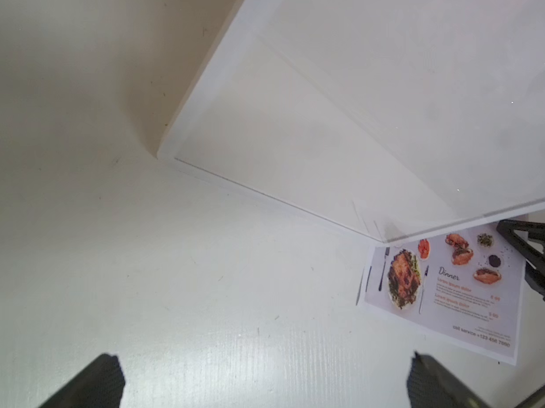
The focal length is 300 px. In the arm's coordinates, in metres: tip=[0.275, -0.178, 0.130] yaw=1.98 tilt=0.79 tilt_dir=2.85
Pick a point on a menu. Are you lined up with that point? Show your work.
Menu: pixel (445, 281)
Where the gripper would land if it went straight down: (166, 301)
Error right in the picture ≈ 0.329 m
Error up in the picture ≈ -0.012 m (measured parallel to the ground, though from here the point appears above the landing spot)
Picture right, in the arm's axes = (cos(yaw), sin(yaw)) = (cos(1.98), sin(1.98)) = (-0.398, 0.917)
Picture up, in the arm's axes = (-sin(yaw), cos(yaw)) = (-0.917, -0.398)
Move = error right * picture right + error up * picture up = 0.329 * (-0.398, 0.917) + (-0.012) * (-0.917, -0.398) = (-0.120, 0.306) m
Target = tip + move = (0.275, -0.178) + (-0.120, 0.306) = (0.155, 0.128) m
Distance to move = sqrt((-0.120)^2 + 0.306^2) = 0.329 m
Lined up (within 0.02 m)? 0.329 >= 0.02, so no
